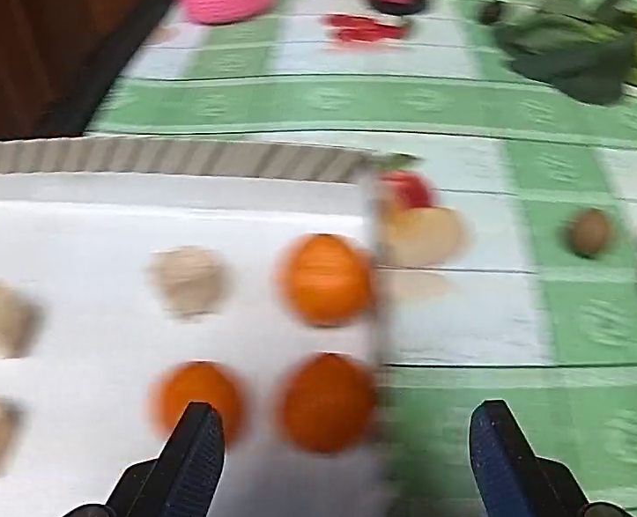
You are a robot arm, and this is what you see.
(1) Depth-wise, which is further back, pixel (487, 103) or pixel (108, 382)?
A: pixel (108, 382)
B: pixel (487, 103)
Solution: B
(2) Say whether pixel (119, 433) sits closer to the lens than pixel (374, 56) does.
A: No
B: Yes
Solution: B
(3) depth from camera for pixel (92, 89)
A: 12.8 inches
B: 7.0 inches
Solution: A
